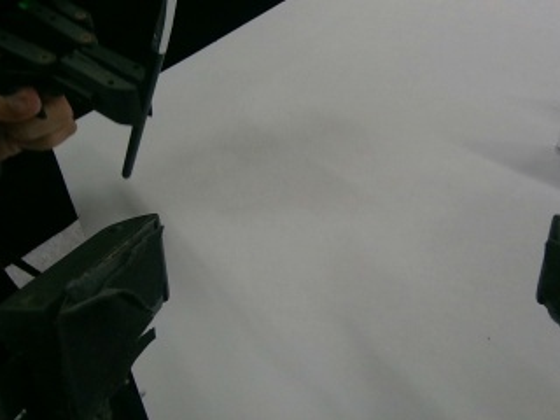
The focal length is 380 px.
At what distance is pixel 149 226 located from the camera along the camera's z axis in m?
0.086

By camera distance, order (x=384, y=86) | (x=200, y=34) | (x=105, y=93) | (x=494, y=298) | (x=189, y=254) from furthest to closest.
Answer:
1. (x=200, y=34)
2. (x=384, y=86)
3. (x=189, y=254)
4. (x=105, y=93)
5. (x=494, y=298)

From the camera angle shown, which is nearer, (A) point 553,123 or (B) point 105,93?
(B) point 105,93

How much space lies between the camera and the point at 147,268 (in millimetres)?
84

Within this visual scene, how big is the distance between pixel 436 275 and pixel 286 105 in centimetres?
22.7

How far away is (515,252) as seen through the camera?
7.54 inches

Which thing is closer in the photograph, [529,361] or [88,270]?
[88,270]

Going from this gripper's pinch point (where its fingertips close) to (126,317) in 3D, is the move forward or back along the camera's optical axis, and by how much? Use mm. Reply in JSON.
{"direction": "back", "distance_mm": 38}

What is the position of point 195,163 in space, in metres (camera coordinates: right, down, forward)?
(-0.076, -0.042, 0.352)

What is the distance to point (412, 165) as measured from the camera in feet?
0.846

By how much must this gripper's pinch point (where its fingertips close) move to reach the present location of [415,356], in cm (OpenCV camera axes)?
(4.6, 6.2, 6.6)

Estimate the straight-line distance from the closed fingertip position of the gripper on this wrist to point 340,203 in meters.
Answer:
0.150

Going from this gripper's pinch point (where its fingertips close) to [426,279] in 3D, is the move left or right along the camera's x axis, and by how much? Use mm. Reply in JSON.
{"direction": "right", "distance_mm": 61}

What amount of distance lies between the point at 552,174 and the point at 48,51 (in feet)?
0.978

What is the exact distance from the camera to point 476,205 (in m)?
0.219

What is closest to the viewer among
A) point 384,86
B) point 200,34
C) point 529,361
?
point 529,361

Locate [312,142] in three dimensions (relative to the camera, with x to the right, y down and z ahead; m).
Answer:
(0.027, -0.056, 0.313)

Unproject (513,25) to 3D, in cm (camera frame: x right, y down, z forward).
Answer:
(21.2, -16.8, 32.6)

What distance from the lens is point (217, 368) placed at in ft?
0.695

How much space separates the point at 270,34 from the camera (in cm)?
48.3

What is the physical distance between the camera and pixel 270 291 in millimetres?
233

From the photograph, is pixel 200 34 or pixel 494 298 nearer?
pixel 494 298

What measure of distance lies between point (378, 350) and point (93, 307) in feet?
0.507

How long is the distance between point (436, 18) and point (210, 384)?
0.393m

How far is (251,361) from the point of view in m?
0.207

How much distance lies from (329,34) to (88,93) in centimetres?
30.8

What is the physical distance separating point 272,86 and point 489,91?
20.8 cm
